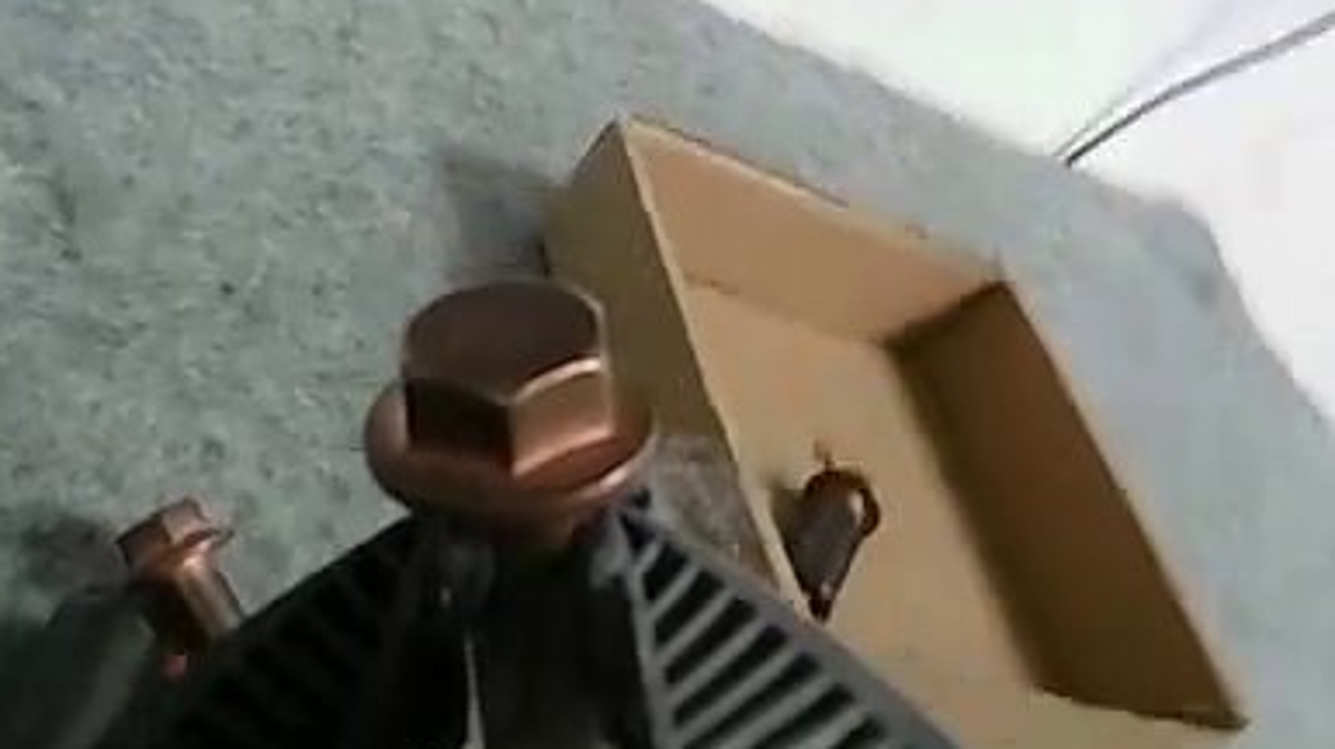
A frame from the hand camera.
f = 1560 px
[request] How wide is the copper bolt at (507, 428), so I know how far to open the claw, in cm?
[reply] About 1.9cm.
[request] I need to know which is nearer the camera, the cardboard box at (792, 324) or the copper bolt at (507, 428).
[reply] Pretty sure it's the copper bolt.
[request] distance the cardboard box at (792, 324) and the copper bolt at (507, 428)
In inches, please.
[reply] The distance is about 13.7in.
